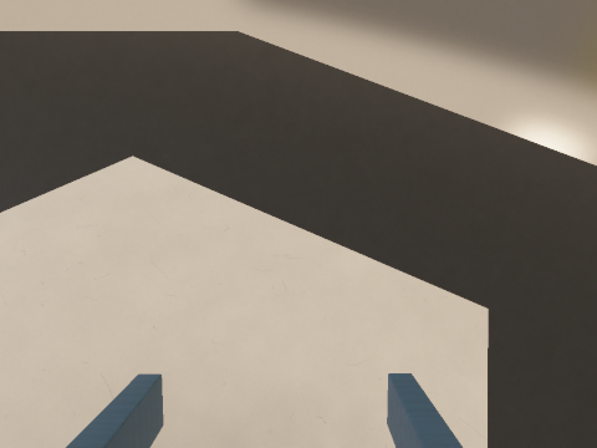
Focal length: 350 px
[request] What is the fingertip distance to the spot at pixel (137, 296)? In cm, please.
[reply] It's 12.0 cm.
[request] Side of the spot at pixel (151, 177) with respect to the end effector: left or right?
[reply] Looks like left.
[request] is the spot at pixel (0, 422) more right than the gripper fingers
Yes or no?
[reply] No.
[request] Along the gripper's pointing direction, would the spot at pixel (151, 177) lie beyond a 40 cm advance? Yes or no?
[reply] No.
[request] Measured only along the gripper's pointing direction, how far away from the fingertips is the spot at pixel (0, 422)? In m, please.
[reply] About 0.015 m along the axis.
